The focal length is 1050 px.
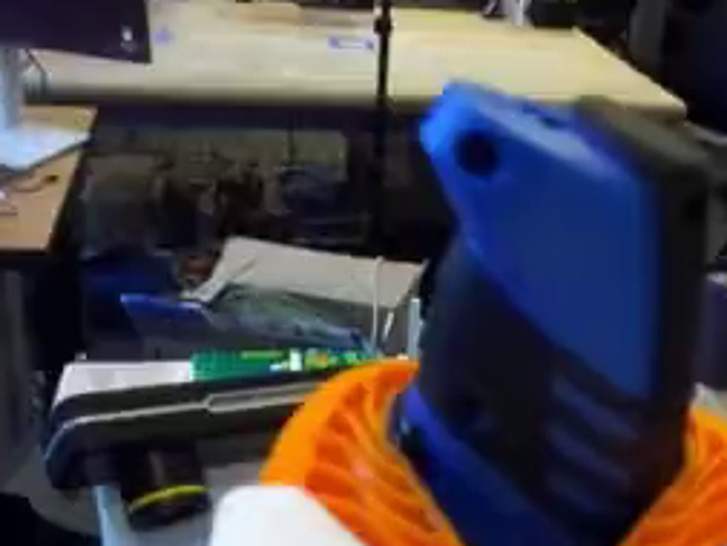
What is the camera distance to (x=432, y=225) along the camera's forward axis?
276.5 cm

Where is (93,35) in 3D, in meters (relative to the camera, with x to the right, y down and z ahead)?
(-0.373, -0.333, 1.586)

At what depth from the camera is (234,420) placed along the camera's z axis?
279 mm

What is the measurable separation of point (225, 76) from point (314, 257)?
3.384 ft

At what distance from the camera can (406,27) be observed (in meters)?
2.86

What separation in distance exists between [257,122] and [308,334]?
1.10 meters

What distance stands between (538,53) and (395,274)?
61.95 inches

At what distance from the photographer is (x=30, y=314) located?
5.885ft

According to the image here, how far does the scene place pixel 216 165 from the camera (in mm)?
3408

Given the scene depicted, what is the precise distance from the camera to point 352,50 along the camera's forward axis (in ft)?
8.37

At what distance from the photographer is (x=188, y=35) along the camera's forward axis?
8.381ft

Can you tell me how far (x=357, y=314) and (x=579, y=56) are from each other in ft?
5.61

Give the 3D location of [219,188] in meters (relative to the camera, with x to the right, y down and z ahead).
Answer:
(-0.408, -0.244, 3.191)

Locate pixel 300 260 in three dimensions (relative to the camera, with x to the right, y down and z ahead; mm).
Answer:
(-74, -15, 1308)

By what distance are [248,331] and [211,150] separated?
7.767 feet

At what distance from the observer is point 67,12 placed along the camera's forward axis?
1592 millimetres

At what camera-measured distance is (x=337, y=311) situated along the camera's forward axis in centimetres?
118.5
